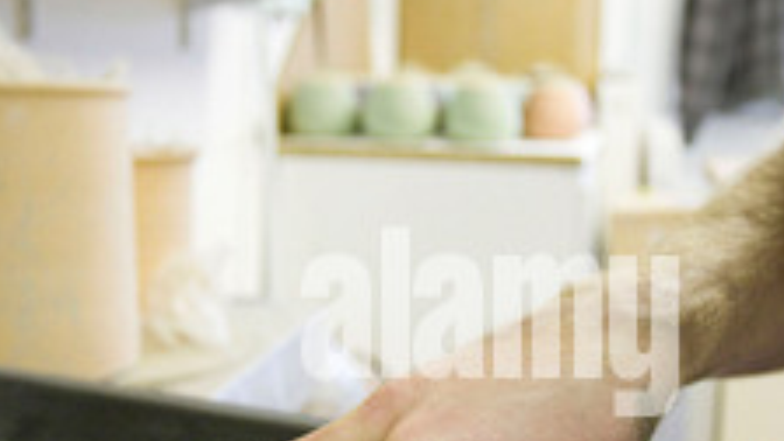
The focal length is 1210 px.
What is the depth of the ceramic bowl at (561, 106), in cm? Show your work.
Opposite edges: (523, 106), (592, 106)
Physical size ≈ 19.4 cm
Apparent size = 592 − 523 = 69 px
Distance = focal length × physical size ÷ apparent size = 1210 × 19.4 ÷ 69 = 340.2 cm
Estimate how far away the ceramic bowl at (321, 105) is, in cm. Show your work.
Opposite edges: (285, 106), (358, 105)
Physical size ≈ 18.7 cm
Apparent size = √((358 − 285)² + (106 − 105)²) = 73 px
Distance = focal length × physical size ÷ apparent size = 1210 × 18.7 ÷ 73 = 310.0 cm
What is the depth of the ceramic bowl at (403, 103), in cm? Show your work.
Opposite edges: (358, 107), (439, 107)
Physical size ≈ 20.8 cm
Apparent size = 439 − 358 = 81 px
Distance = focal length × physical size ÷ apparent size = 1210 × 20.8 ÷ 81 = 310.7 cm
